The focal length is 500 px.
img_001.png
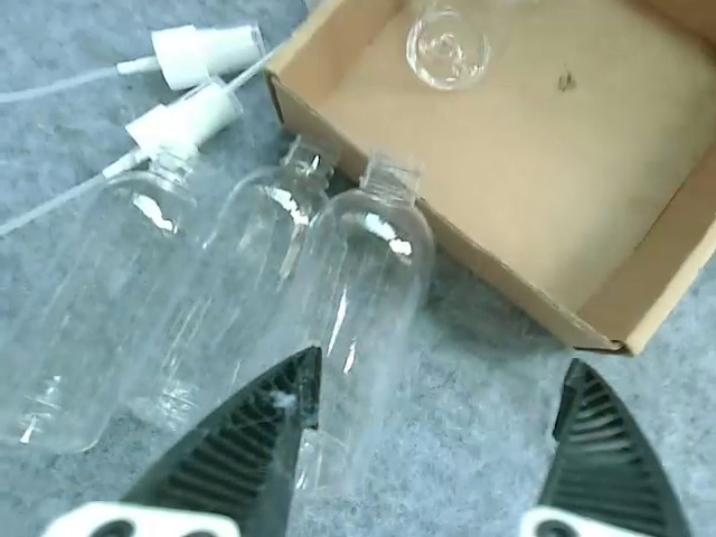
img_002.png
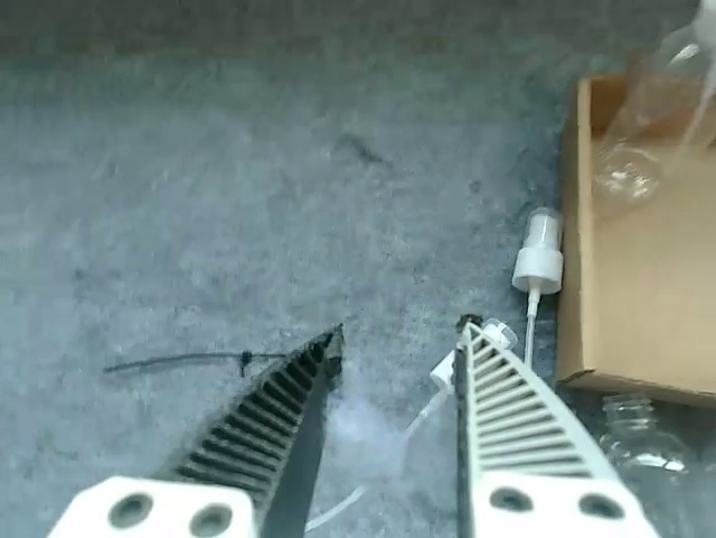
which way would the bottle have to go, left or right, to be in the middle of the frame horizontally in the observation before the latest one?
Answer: right
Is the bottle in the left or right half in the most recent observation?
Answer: right
